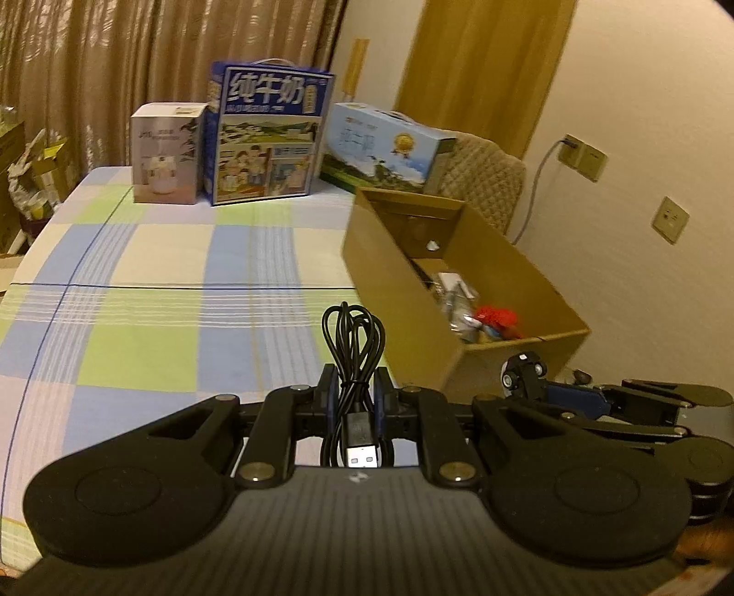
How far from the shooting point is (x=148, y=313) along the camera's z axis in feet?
1.239

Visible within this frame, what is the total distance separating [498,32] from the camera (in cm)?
68.9

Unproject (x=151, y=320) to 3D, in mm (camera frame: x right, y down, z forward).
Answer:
(-258, 37, 371)

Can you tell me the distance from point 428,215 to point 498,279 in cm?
16.3

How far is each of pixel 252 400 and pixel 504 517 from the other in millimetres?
325

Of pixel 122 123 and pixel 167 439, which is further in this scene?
pixel 122 123

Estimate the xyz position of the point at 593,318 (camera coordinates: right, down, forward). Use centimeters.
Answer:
(65.7, 7.8, 79.3)

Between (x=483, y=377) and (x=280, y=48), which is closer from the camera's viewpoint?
(x=483, y=377)

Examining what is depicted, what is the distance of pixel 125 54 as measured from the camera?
97.0 cm

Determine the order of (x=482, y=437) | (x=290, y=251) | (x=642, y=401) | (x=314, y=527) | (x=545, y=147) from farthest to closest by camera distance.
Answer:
(x=545, y=147)
(x=290, y=251)
(x=642, y=401)
(x=482, y=437)
(x=314, y=527)

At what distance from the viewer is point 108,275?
405mm

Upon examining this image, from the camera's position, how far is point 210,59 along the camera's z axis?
3.805 ft

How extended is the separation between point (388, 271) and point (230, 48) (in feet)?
4.775

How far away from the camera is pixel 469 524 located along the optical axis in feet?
0.148

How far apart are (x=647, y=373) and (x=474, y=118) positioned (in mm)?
850

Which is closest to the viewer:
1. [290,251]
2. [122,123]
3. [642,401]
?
[642,401]

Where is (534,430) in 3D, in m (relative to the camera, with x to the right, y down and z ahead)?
(0.046, 0.037, 0.077)

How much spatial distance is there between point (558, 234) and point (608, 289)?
9.37 inches

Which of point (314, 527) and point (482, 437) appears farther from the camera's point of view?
point (482, 437)

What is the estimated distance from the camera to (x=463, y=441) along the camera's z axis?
0.071 meters

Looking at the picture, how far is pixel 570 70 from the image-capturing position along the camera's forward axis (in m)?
0.744

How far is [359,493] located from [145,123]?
64.9 centimetres

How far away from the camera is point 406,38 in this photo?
0.707 metres
